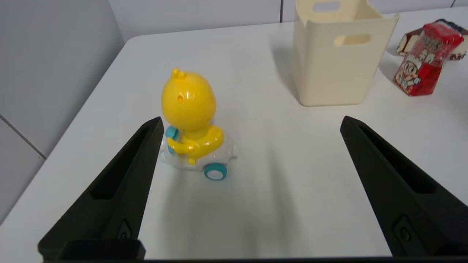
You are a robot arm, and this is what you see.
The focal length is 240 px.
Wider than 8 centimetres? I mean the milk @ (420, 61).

Nope

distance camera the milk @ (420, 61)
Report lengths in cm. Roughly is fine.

32

